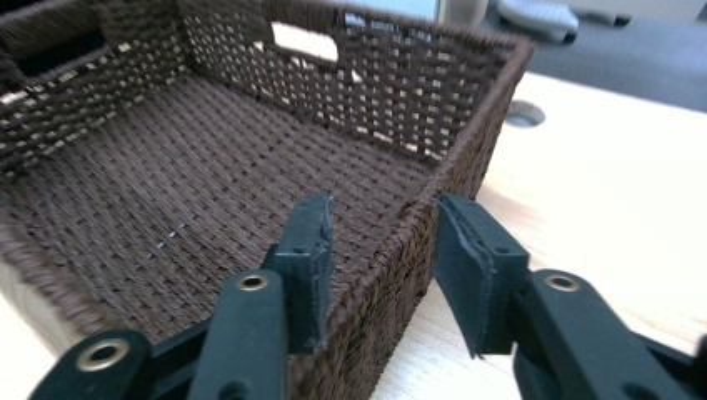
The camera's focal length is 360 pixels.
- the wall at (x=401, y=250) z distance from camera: 130mm
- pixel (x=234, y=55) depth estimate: 387mm
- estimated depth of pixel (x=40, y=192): 318mm
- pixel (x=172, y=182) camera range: 323mm
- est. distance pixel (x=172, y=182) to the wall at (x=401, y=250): 265mm
